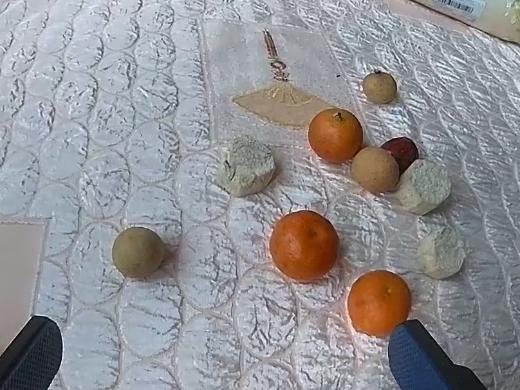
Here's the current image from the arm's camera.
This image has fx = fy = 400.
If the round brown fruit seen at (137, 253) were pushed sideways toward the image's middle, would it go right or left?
right
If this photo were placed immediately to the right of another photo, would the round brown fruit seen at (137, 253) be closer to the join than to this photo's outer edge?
yes
